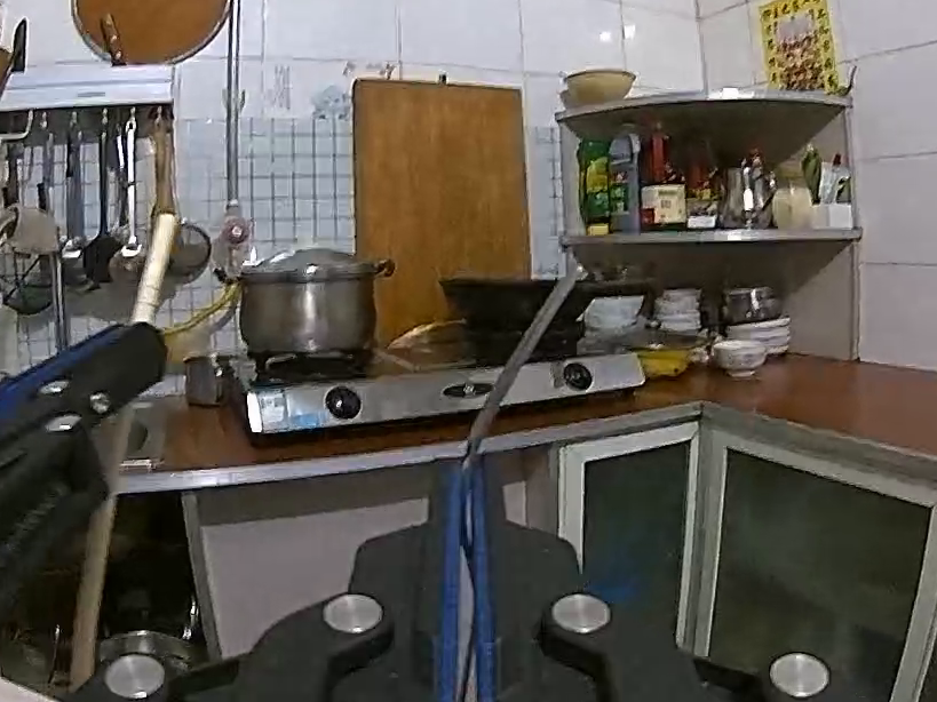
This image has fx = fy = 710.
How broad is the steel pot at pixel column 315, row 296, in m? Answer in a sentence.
The true width of the steel pot at pixel column 315, row 296 is 0.229 meters.
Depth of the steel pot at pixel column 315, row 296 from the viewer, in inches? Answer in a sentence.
Relative to the camera, the steel pot at pixel column 315, row 296 sits at a depth of 45.2 inches.
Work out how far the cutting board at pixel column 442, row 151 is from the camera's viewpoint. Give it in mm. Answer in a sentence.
The cutting board at pixel column 442, row 151 appears at a camera distance of 1621 millimeters.
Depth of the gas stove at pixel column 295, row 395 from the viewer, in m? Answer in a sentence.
The estimated depth of the gas stove at pixel column 295, row 395 from the camera is 1.030 meters.
